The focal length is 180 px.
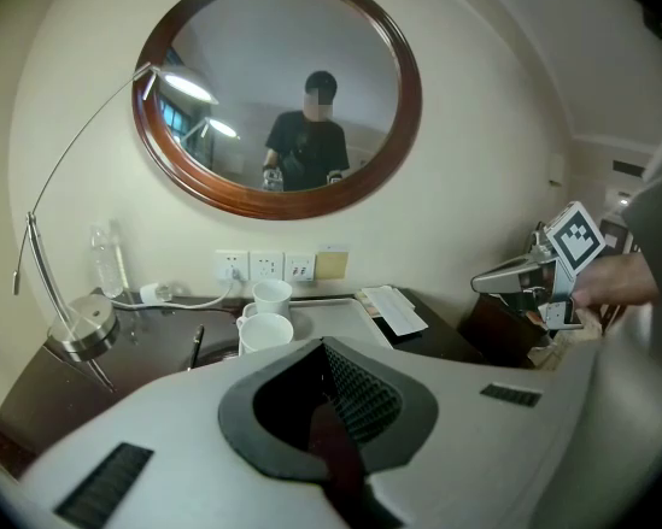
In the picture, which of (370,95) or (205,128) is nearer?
(205,128)

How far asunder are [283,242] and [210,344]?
0.31 m

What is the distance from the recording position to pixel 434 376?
68 mm

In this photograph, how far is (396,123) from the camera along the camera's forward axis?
42.8 centimetres

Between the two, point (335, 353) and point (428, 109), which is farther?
point (428, 109)

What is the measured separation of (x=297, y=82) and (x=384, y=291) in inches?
26.40

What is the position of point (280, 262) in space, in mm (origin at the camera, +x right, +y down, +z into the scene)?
(-142, -6, 499)

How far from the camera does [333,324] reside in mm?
453

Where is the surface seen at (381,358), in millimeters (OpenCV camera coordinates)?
(26, 48, 87)

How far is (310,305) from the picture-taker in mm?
501

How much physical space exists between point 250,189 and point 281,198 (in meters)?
0.08

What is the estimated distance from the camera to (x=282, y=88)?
307 mm

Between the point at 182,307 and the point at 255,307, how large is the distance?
20.1 centimetres

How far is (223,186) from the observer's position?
1.169 feet

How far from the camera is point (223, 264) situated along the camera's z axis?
0.45 metres

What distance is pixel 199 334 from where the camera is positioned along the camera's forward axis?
337 millimetres

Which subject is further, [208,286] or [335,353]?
[208,286]

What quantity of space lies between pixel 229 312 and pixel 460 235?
0.92 metres

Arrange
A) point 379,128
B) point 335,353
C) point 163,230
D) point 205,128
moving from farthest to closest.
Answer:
point 379,128
point 163,230
point 205,128
point 335,353

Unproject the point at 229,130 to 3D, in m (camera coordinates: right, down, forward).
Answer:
(-0.232, -0.305, 0.317)

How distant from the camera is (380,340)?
42.0 centimetres

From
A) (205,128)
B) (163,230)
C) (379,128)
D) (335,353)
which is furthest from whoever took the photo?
(379,128)

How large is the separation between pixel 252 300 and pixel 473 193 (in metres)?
0.96
